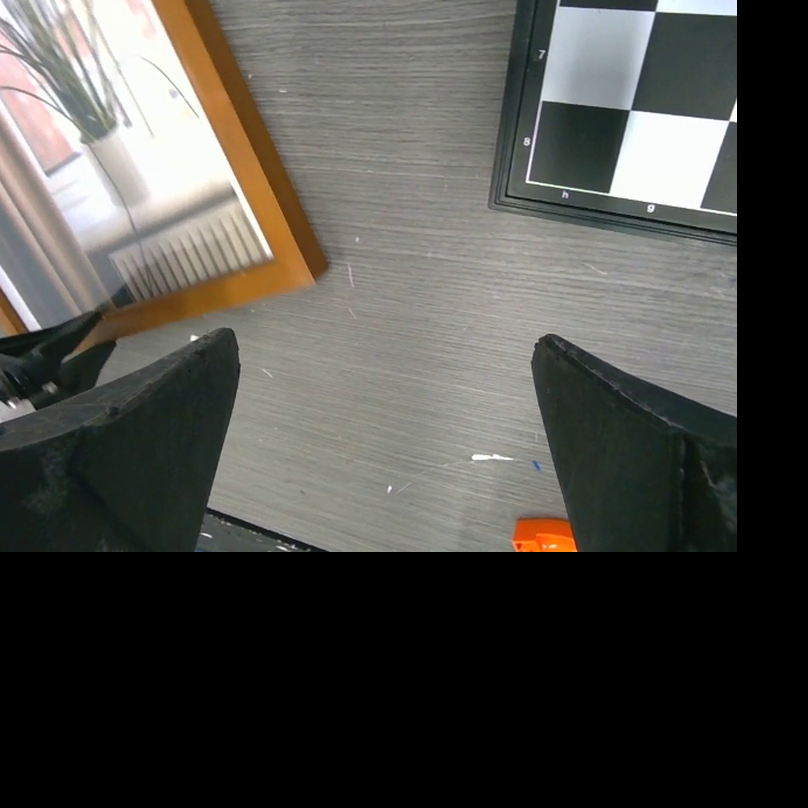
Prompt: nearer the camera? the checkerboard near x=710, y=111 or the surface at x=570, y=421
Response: surface at x=570, y=421

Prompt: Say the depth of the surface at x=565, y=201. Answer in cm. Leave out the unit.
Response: 22.1

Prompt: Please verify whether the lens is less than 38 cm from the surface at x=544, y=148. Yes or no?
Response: Yes

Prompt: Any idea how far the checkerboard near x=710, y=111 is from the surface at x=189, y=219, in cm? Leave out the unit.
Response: 28.6

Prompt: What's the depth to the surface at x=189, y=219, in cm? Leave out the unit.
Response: 33.1

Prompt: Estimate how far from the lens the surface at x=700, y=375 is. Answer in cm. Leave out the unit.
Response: 24.6

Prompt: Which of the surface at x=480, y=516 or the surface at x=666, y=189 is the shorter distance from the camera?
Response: surface at x=666, y=189

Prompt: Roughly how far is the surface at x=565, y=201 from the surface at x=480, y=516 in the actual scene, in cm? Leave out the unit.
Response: 23.6

